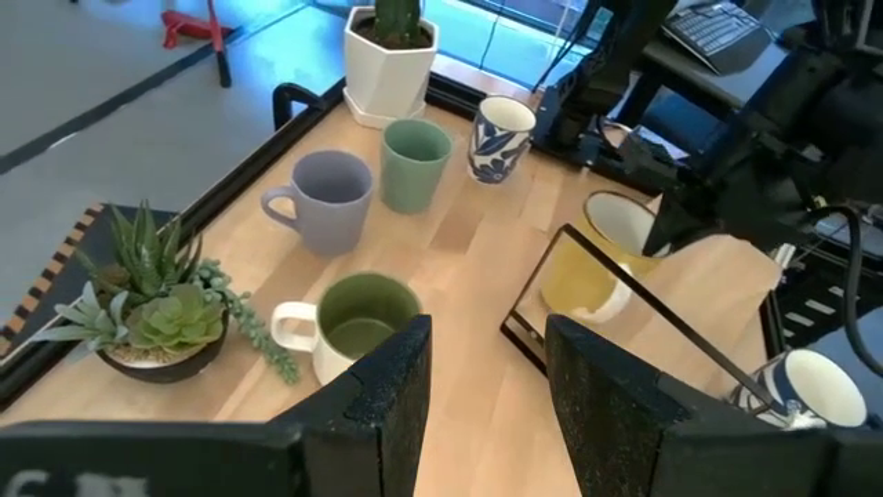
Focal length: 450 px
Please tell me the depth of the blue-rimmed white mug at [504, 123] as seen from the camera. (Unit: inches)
Around 25.0 inches.
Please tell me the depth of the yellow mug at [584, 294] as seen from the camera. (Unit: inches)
Around 16.8 inches.
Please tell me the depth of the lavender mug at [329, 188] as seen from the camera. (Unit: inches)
Around 20.5 inches.
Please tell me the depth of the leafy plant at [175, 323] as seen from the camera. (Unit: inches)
Around 14.1 inches.
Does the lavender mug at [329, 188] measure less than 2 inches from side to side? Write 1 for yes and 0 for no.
0
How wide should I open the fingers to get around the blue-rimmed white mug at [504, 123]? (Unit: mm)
Around 83 millimetres.
